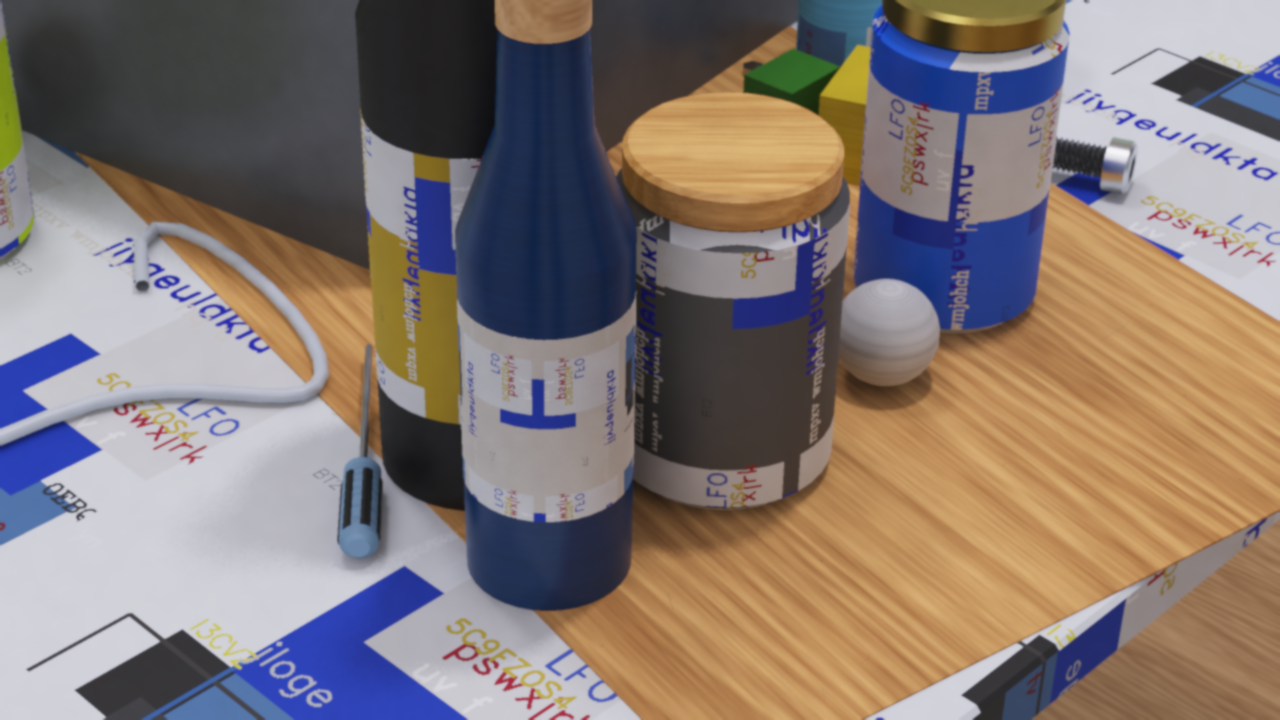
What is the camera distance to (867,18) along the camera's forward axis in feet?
3.63

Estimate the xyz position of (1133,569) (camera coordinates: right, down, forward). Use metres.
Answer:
(0.179, 0.076, 0.837)

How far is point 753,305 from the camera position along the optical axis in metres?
0.80

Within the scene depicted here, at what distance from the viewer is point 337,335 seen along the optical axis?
0.96 meters

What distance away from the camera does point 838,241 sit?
815 millimetres

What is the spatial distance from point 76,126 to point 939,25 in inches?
16.54

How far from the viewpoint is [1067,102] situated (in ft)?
3.73

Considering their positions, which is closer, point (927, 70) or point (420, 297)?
point (420, 297)

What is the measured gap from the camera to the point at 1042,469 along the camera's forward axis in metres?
0.89

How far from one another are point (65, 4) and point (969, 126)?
0.41 meters

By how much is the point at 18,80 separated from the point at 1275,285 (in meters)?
0.58

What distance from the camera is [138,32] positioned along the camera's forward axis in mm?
1013

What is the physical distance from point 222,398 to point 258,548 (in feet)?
0.31

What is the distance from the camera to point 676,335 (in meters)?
0.82

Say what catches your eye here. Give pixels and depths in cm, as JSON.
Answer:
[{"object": "bottle", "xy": [546, 328], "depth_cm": 74.6}, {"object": "jar", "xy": [735, 296], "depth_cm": 80.1}]

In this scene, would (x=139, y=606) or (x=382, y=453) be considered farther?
(x=382, y=453)

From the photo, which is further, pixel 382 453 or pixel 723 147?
pixel 382 453

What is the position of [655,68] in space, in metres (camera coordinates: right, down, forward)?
(0.007, -0.139, 1.099)
